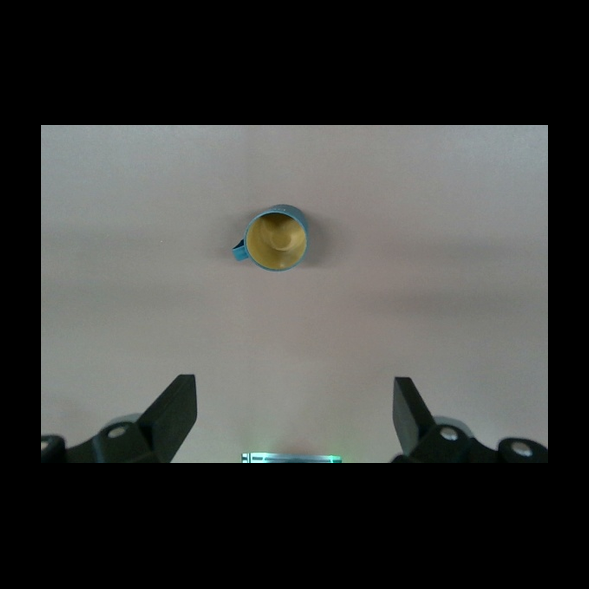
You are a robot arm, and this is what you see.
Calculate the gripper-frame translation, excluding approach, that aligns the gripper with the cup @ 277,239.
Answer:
left: 5.4 cm, up: 5.1 cm
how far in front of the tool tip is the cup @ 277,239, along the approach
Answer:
37.9 cm
